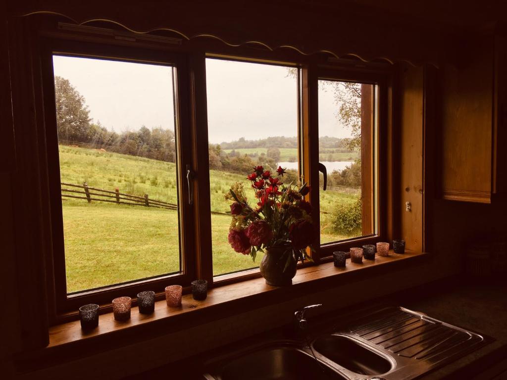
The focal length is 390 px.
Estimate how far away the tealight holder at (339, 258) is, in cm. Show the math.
Endpoints: (339, 251), (339, 268)
Real size ≈ 8.8 cm
Size in the image = 268 - 251 = 17 px
Depth = focal length * real size / size in the image = 390 * 8.8 / 17 = 201.9 cm
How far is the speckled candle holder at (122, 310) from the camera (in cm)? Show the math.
Endpoints: (121, 296), (121, 322)
Real size ≈ 9.3 cm
Size in the image = 322 - 296 = 26 px
Depth = focal length * real size / size in the image = 390 * 9.3 / 26 = 139.5 cm
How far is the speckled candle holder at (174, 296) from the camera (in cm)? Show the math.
Endpoints: (173, 284), (173, 308)
Real size ≈ 9.3 cm
Size in the image = 308 - 284 = 24 px
Depth = focal length * real size / size in the image = 390 * 9.3 / 24 = 151.1 cm
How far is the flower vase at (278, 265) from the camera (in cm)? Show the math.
Endpoints: (278, 245), (278, 286)
Real size ≈ 18.3 cm
Size in the image = 286 - 245 = 41 px
Depth = focal length * real size / size in the image = 390 * 18.3 / 41 = 174.1 cm
